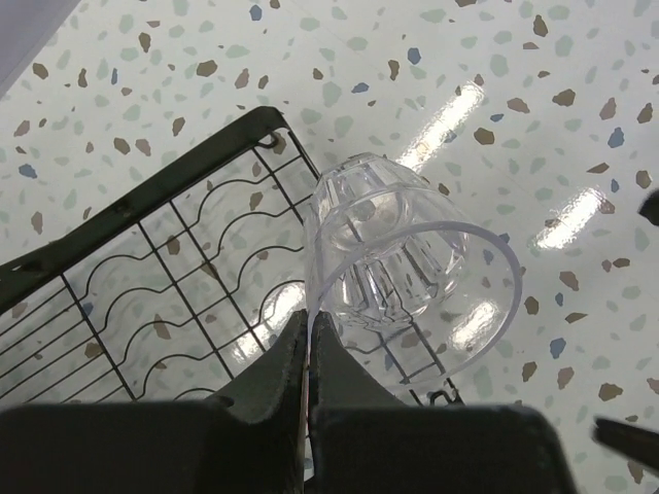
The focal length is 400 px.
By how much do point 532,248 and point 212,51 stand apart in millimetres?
351

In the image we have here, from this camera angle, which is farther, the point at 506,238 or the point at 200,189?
the point at 200,189

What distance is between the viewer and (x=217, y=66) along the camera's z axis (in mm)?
385

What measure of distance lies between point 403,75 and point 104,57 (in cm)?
29.6

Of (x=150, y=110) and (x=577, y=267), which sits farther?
(x=150, y=110)

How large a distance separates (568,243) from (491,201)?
0.076 metres

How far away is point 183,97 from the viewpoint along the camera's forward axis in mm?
387

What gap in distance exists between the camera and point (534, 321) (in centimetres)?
35.1

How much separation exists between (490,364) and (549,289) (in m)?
0.084

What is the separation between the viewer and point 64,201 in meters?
0.396

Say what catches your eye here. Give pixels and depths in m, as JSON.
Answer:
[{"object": "dish rack", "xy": [154, 268], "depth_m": 0.378}]

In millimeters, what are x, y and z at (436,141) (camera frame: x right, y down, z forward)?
(91, -99, 363)

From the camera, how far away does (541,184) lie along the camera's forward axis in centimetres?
35.4

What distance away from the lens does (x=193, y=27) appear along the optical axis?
0.388 meters

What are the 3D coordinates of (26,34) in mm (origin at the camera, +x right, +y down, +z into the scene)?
(-314, -218, 403)

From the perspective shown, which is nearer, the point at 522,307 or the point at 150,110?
the point at 522,307

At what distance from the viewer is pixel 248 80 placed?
1.251ft

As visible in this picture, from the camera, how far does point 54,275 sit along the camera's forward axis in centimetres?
37.2
